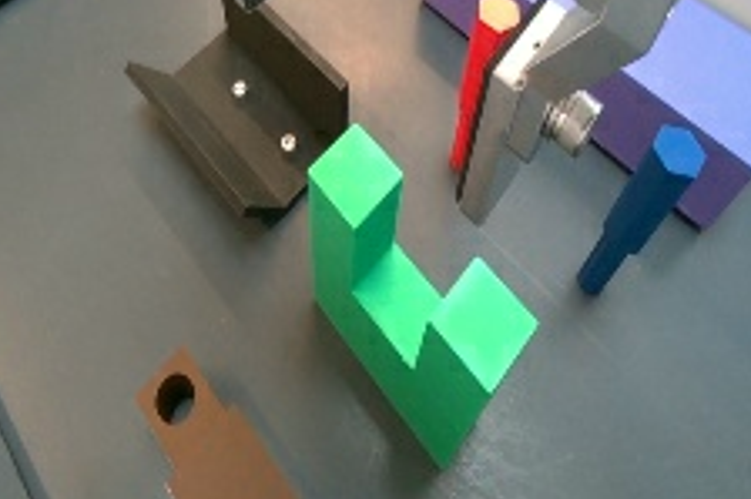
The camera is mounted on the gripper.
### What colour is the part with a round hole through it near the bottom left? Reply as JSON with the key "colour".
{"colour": "brown"}

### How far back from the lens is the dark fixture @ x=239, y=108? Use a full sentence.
The image puts the dark fixture @ x=239, y=108 at a depth of 36.4 cm.

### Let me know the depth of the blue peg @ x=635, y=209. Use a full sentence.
The blue peg @ x=635, y=209 lies at roughly 25.0 cm from the camera.

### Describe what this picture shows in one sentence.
Several coloured parts, including a green notched block, a black channel-shaped fixture, a brown plate and red and blue pegs, are spread on a grey surface with a metal gripper part at the top.

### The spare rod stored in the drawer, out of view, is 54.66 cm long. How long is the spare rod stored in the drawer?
The spare rod in the drawer is 54.66 cm long.

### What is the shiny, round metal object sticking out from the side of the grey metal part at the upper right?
A metal knob or screw head

